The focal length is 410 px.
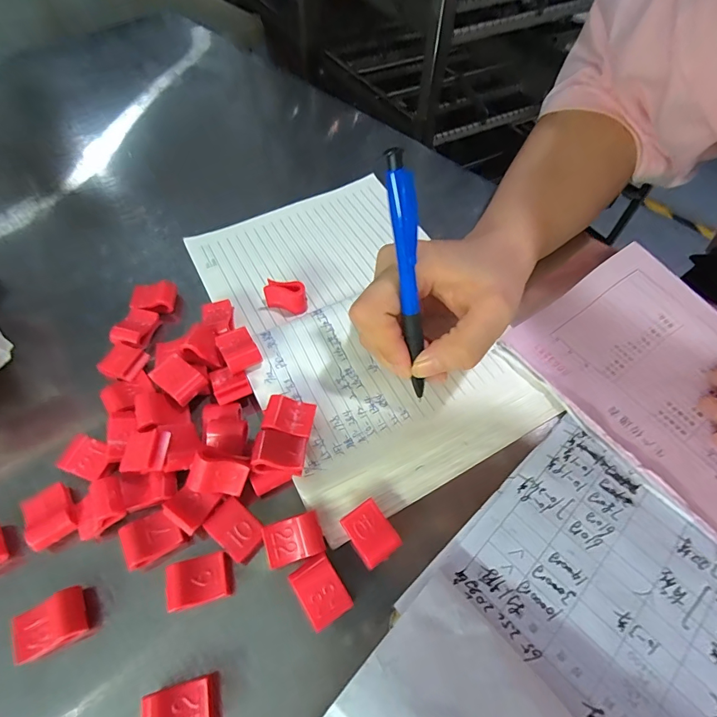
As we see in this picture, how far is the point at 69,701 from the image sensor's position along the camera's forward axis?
0.575 ft

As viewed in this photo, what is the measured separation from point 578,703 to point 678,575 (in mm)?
80

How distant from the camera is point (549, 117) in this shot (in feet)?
1.058

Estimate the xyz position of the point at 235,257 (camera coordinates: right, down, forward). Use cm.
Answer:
(-9.4, -7.8, 31.2)

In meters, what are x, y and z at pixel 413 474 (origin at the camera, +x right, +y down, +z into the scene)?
(0.030, 0.064, 0.225)

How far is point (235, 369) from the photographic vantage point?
0.782 feet

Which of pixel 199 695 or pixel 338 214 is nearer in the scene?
pixel 199 695

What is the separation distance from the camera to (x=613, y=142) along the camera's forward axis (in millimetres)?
296

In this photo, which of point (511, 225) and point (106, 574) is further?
point (511, 225)

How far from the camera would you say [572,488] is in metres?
0.222

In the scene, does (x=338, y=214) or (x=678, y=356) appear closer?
(x=678, y=356)

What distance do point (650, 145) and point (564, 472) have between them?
0.254 meters

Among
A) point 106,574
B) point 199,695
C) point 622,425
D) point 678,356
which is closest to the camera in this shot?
point 199,695

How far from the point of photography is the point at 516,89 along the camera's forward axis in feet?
2.474

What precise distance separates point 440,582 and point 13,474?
26.9 cm

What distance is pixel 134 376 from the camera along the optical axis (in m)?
0.245

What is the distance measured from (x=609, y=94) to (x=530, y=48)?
557 mm

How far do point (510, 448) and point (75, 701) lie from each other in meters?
0.238

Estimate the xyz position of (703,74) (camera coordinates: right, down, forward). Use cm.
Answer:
(18.8, -15.5, 22.2)

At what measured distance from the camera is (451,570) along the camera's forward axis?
0.200m

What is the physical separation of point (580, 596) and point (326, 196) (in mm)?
323

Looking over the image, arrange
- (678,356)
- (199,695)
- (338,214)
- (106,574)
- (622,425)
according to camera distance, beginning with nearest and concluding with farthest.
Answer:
(199,695)
(106,574)
(622,425)
(678,356)
(338,214)

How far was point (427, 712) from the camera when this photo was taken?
15.3 cm
